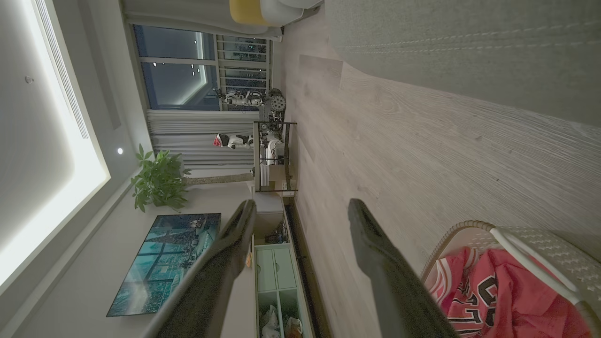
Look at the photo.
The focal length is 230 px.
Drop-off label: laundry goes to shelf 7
**Question:** What's the depth of the plant located at 157,183 in this frame? Give it in centimetres.
**Answer:** 295

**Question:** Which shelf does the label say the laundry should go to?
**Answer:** shelf 7

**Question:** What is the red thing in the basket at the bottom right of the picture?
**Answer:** a red jersey

**Question:** Need depth of the low cabinet located at 277,281 from the camera. Give it in centimetres.
**Answer:** 174

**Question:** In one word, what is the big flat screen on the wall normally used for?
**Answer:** watching

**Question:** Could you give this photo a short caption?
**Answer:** A sideways view of a living room with a pale wood floor, seen past a gripper's two dark fingers.

**Question:** Say whether the clothing located at 497,301 sits closer to the lens than the point at 420,205 does. Reply YES or NO.
**Answer:** YES.

